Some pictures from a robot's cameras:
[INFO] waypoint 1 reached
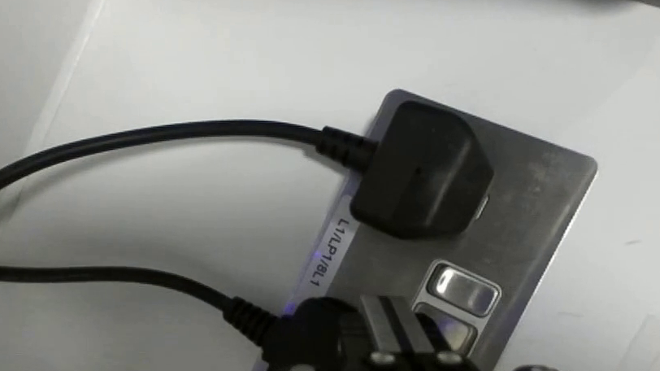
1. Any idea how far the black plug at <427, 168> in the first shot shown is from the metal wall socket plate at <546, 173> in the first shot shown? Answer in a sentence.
The Euclidean distance from the black plug at <427, 168> in the first shot shown to the metal wall socket plate at <546, 173> in the first shot shown measures 1.9 inches.
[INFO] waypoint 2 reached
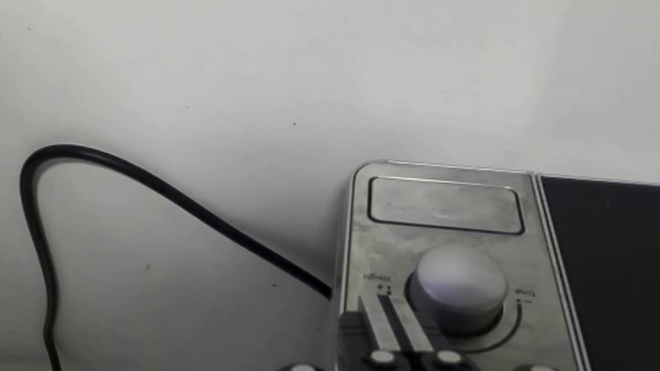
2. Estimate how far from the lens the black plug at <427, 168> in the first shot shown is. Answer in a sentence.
The range from the camera to the black plug at <427, 168> in the first shot shown is 7.9 inches.
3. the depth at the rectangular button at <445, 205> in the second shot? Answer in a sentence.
The z-distance from the camera to the rectangular button at <445, 205> in the second shot is 8.9 inches.
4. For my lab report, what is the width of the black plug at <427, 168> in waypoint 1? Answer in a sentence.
From the image, the width of the black plug at <427, 168> in waypoint 1 is estimated at 1.7 inches.
